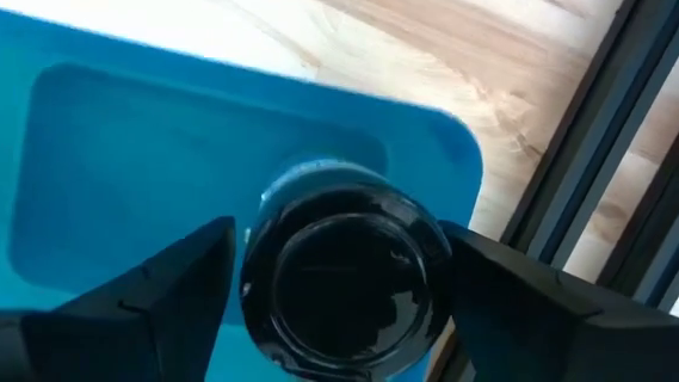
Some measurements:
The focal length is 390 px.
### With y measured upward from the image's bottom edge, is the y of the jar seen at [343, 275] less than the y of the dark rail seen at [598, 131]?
Yes

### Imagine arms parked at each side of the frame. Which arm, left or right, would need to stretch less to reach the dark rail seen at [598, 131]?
Right

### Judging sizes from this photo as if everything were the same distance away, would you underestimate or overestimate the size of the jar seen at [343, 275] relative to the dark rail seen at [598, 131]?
Overestimate

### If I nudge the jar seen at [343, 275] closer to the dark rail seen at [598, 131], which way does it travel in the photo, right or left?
Right

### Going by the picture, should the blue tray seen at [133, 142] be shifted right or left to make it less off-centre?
Right

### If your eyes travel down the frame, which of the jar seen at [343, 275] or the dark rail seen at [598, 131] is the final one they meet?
The jar

